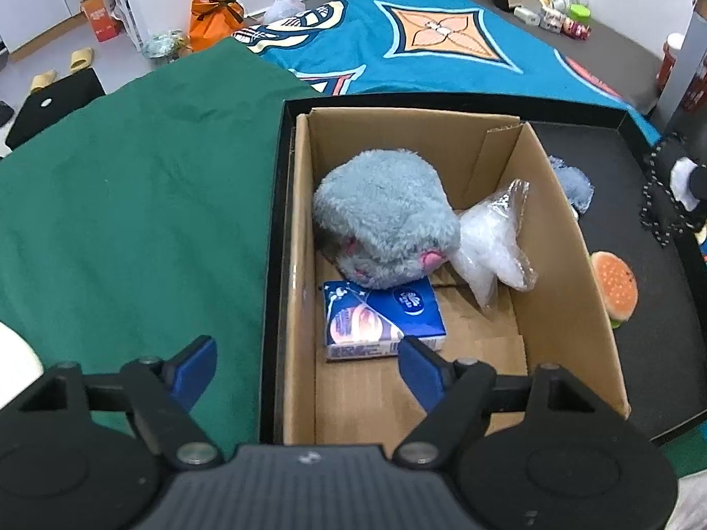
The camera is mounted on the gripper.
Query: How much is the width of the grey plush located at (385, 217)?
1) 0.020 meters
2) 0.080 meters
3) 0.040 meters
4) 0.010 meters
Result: 2) 0.080 meters
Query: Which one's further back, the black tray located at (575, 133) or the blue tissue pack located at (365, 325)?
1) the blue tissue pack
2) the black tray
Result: 2) the black tray
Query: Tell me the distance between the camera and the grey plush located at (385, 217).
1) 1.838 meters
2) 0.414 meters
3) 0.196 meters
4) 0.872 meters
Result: 3) 0.196 meters
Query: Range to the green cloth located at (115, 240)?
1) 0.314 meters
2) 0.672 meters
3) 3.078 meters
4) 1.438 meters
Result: 1) 0.314 meters
